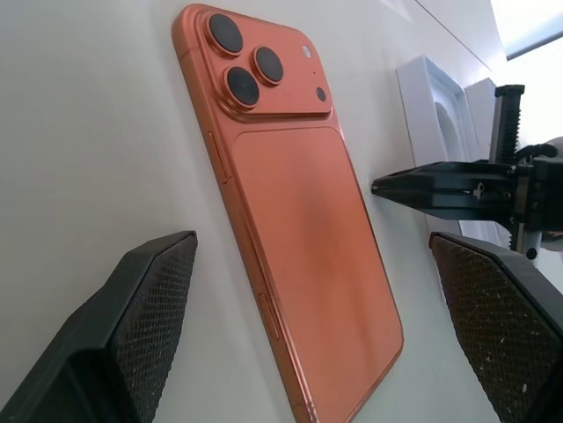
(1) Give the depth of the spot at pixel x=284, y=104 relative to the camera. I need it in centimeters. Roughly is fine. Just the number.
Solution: 13
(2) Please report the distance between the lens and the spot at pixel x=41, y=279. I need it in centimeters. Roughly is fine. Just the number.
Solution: 8
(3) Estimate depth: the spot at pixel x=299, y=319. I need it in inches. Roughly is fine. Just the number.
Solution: 5
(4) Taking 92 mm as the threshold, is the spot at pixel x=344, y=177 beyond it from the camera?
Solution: Yes
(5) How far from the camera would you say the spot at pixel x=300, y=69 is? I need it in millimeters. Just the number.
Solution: 146
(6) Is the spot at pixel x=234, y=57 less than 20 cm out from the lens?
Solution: Yes
